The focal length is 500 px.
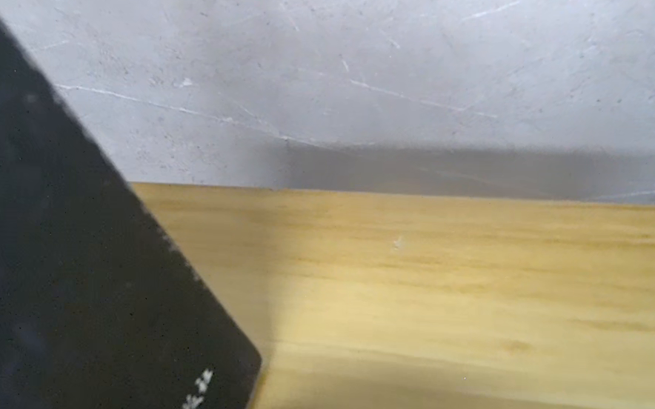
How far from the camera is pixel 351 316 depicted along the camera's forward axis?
0.423 ft

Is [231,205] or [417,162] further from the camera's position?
[417,162]

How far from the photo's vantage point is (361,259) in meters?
0.140

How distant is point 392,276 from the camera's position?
136 mm

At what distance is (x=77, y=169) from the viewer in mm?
71

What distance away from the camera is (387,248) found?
0.465 ft

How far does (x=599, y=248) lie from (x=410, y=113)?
0.195m

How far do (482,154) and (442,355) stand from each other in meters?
0.231

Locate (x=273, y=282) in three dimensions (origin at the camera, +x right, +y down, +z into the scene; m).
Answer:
(-0.016, 0.021, 0.138)

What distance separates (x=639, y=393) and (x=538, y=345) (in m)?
0.021

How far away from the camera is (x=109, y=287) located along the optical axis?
0.247 feet

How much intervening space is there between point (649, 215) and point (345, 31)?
0.191 meters

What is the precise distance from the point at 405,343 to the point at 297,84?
0.224 m

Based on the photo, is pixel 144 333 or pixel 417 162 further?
pixel 417 162

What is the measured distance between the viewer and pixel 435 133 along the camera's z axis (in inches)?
12.88

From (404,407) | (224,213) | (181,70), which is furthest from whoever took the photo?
(181,70)

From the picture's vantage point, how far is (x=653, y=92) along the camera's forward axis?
0.935 ft

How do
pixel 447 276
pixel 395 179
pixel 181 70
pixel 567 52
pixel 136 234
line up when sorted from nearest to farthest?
pixel 136 234
pixel 447 276
pixel 567 52
pixel 181 70
pixel 395 179

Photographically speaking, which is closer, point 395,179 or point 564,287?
point 564,287

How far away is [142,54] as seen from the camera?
322mm

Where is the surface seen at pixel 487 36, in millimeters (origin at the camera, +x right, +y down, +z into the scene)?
(84, -82, 278)

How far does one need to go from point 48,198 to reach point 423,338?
90 millimetres

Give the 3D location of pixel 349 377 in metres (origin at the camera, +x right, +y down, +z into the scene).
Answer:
(0.005, 0.039, 0.119)
